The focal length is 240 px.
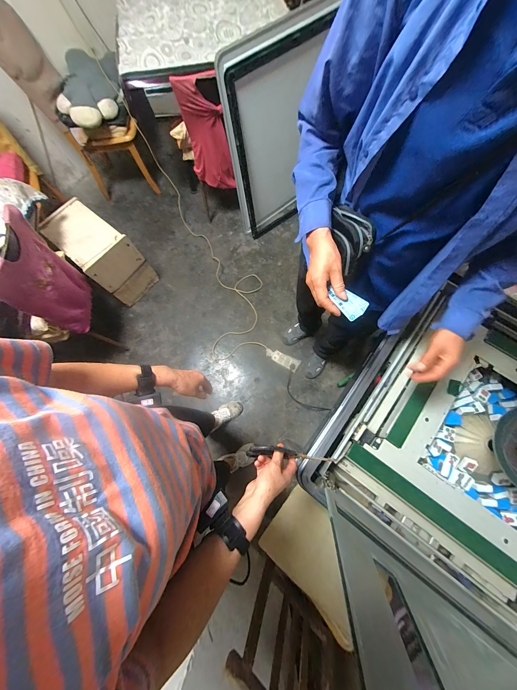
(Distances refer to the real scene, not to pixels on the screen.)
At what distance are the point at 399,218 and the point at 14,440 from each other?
2.099 feet

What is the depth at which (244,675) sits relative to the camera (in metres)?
0.585

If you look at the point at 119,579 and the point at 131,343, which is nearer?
the point at 119,579

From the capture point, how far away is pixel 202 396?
2.138 ft

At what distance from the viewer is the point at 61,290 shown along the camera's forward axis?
3.349 ft

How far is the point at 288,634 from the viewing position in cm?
73.0

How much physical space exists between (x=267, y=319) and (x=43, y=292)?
3.704 feet

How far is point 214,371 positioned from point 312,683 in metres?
1.250

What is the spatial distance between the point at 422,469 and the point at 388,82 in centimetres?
87.5

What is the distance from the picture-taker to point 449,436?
0.802 meters

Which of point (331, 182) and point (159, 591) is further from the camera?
point (331, 182)

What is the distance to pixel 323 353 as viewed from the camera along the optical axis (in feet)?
4.657

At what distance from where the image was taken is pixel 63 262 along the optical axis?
1095mm

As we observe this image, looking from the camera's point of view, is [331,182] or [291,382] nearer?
[331,182]

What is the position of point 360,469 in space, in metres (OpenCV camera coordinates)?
(0.314, 0.383, 0.733)

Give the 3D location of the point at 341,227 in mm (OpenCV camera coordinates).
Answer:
(184, -258, 525)

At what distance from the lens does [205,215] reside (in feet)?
6.186

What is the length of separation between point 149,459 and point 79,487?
3.46 inches

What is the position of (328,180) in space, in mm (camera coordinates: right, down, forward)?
(145, -341, 495)

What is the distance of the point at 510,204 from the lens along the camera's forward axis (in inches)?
15.04

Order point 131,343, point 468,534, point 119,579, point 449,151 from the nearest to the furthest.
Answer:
point 119,579, point 449,151, point 468,534, point 131,343

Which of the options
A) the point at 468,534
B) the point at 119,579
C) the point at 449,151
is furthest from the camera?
the point at 468,534

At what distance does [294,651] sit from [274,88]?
2.201 m
